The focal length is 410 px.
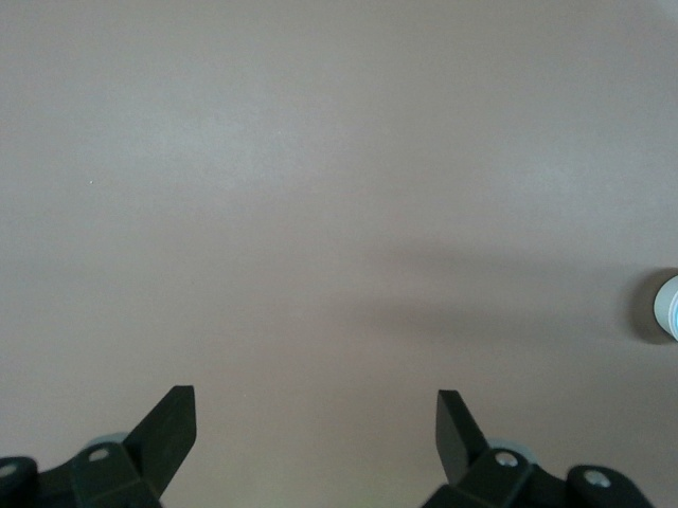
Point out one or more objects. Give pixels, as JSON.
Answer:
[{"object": "bowl", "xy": [668, 307]}]

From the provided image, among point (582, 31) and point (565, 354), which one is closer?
point (582, 31)

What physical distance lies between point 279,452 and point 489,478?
635mm

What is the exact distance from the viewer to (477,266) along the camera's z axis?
614 millimetres

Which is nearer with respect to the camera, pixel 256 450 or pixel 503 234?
pixel 503 234

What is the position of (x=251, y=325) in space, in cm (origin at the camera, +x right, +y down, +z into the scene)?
(-13.9, 10.3, 63.0)

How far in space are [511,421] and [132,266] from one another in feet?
2.084

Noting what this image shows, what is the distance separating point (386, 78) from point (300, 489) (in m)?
0.654

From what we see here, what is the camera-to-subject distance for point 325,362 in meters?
0.637

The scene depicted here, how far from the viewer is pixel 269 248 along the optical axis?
0.613 metres

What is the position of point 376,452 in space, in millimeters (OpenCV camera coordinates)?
(55, 312, 658)

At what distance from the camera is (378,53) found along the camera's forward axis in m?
0.573

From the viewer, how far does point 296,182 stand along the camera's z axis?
59.9 centimetres

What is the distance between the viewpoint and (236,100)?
58.3 cm

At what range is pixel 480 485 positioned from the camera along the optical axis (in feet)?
0.312

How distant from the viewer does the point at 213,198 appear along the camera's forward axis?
60.3cm

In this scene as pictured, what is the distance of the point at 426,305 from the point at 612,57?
437 mm
